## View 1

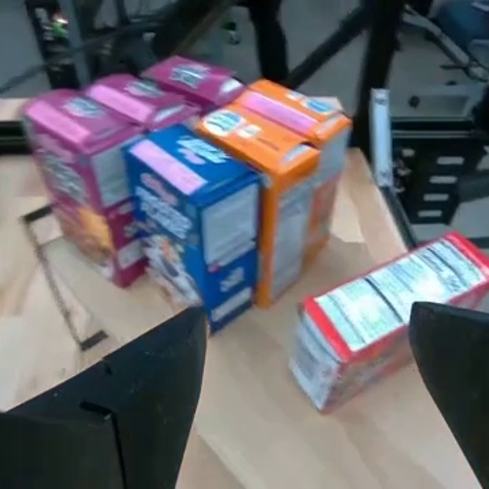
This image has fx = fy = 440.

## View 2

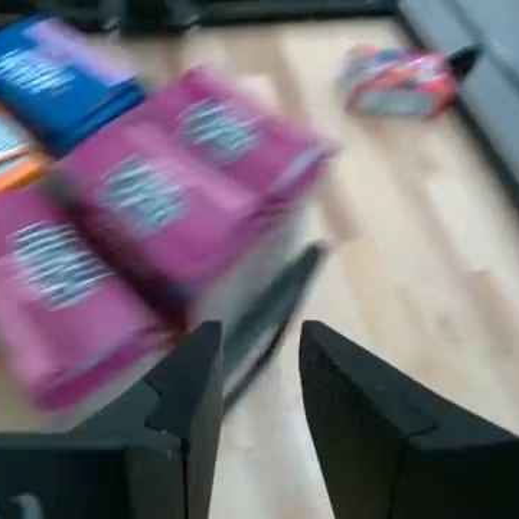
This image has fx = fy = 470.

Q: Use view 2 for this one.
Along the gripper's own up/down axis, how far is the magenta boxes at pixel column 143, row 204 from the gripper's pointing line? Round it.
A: 2cm up
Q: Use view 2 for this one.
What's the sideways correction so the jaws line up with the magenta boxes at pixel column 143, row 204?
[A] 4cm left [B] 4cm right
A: [A]
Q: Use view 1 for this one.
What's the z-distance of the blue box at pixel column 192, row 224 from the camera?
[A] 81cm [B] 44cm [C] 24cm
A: [C]
